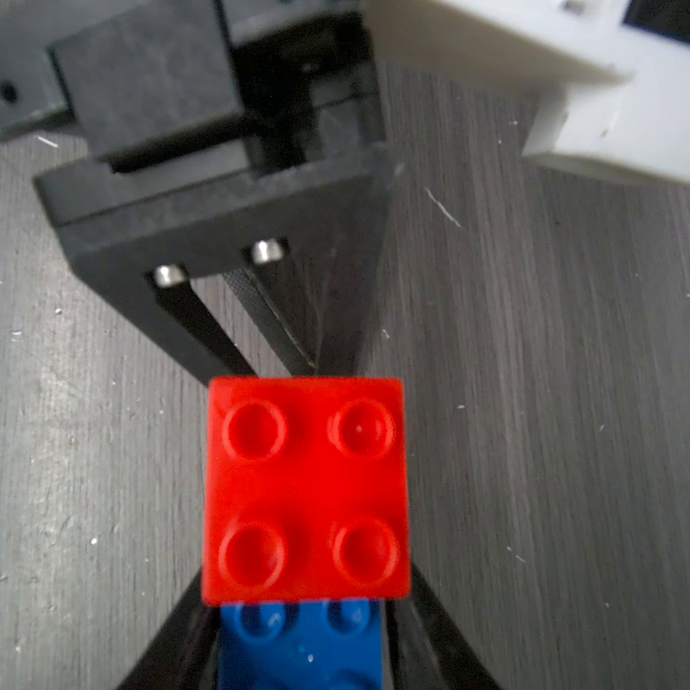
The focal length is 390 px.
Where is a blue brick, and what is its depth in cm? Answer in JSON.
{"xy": [306, 645], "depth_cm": 7.1}
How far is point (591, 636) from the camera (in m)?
0.154
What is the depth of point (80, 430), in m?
0.150
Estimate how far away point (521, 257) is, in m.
0.176
